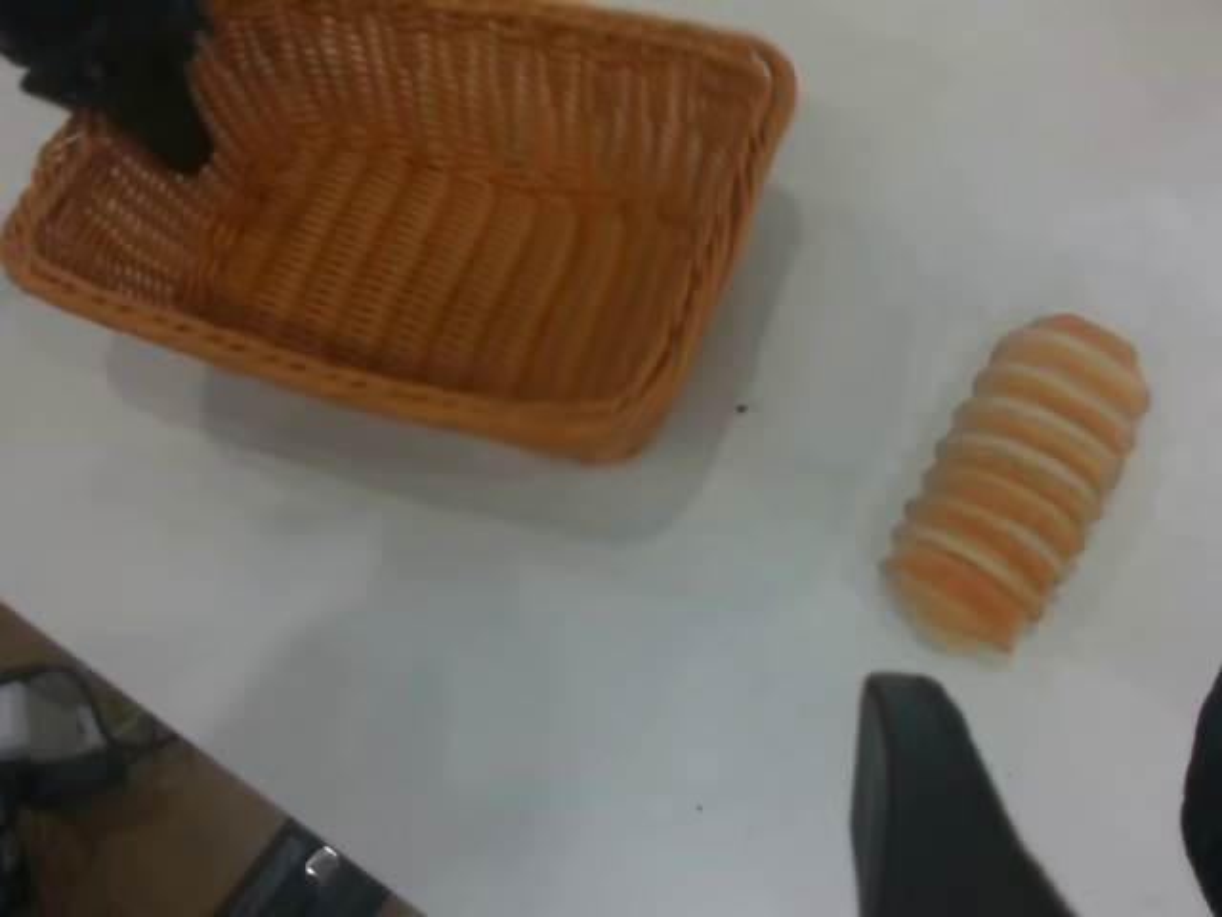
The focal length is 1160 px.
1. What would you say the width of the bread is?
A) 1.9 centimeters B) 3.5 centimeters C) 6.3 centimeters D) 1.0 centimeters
C)
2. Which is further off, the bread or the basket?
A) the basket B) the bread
A)
